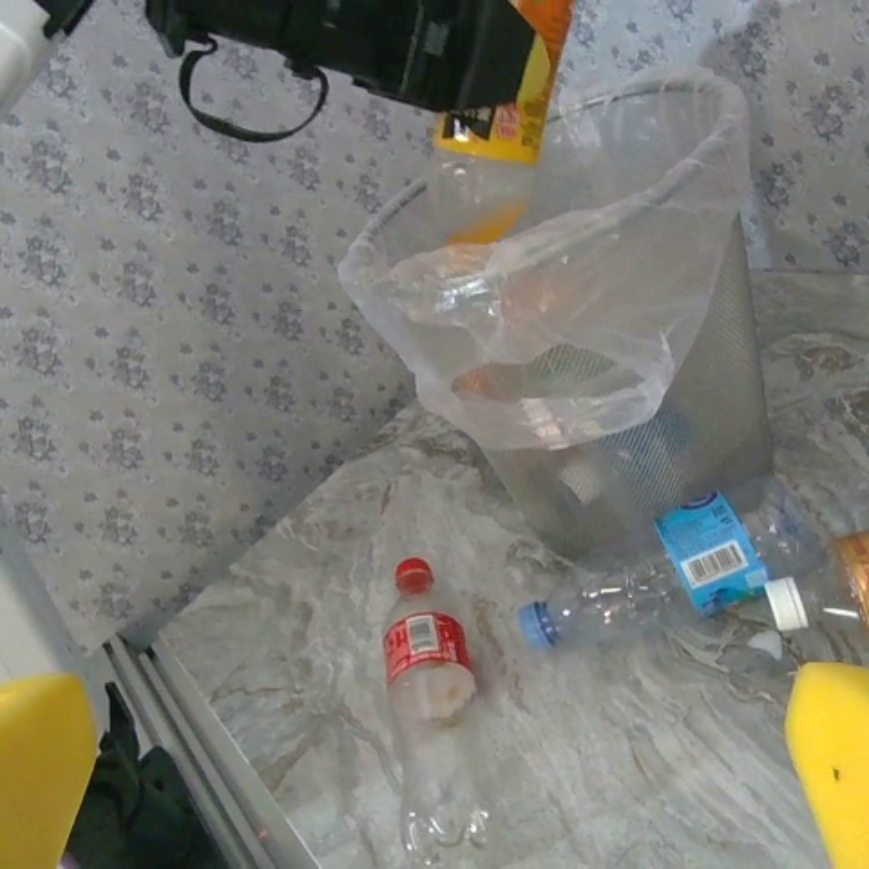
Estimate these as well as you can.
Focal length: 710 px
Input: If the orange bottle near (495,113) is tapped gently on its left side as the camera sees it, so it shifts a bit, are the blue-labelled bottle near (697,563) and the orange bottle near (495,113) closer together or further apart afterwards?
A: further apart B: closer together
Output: B
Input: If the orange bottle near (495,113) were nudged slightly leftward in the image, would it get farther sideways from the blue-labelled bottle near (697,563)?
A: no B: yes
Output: B
